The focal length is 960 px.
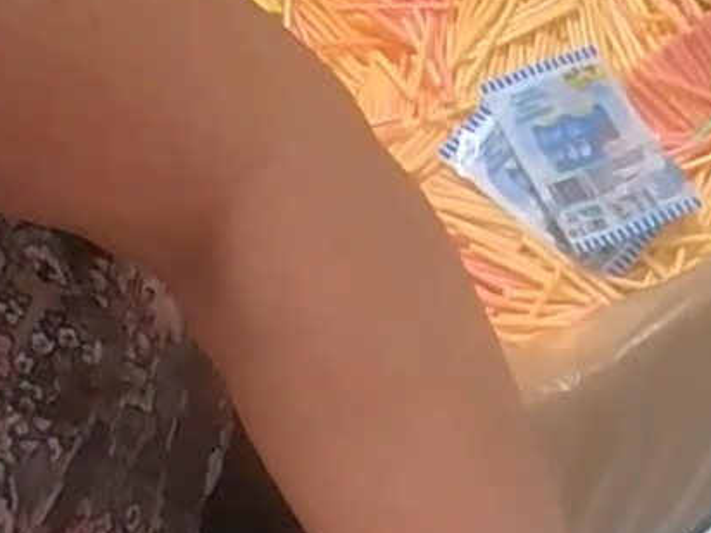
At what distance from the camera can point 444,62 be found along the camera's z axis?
18.98 inches

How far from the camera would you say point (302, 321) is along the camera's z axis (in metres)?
0.222

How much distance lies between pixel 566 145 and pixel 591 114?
2.2 centimetres

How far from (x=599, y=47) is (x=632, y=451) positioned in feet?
0.724

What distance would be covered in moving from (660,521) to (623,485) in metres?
0.025

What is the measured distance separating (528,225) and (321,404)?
250 mm

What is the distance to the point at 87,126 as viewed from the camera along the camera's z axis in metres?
0.199

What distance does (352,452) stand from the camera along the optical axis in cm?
22.8

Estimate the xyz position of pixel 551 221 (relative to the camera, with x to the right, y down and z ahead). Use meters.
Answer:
(0.092, -0.021, 0.449)

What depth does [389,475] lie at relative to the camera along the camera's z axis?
22.8 centimetres

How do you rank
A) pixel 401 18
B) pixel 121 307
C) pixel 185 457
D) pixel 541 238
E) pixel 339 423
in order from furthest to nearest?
pixel 401 18, pixel 541 238, pixel 185 457, pixel 121 307, pixel 339 423

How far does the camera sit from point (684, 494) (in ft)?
1.220

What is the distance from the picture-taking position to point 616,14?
492 millimetres

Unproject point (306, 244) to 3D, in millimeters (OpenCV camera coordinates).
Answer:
(-11, -5, 217)

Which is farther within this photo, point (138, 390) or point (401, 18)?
point (401, 18)

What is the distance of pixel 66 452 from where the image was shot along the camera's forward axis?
28.1 cm

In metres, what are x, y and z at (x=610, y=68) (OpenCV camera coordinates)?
(0.126, -0.098, 0.472)

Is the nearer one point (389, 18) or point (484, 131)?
point (484, 131)

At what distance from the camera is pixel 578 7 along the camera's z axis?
0.488 metres

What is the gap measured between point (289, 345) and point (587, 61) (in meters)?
0.305

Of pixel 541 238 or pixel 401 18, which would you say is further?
pixel 401 18

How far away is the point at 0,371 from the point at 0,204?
6.2 centimetres

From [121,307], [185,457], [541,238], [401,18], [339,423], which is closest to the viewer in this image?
[339,423]
